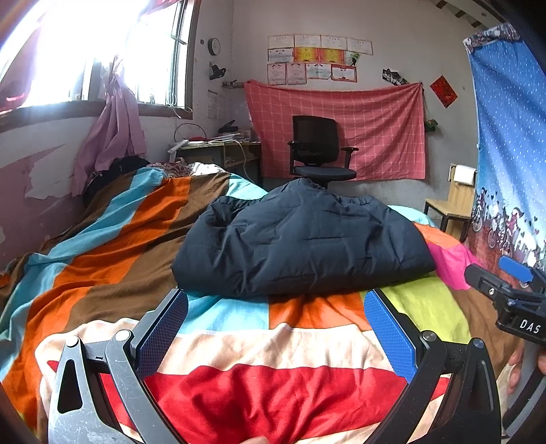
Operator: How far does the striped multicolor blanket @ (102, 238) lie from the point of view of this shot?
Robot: 398 millimetres.
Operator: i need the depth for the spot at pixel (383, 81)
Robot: 1559 millimetres.
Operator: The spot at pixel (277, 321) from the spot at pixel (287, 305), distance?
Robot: 41 millimetres.
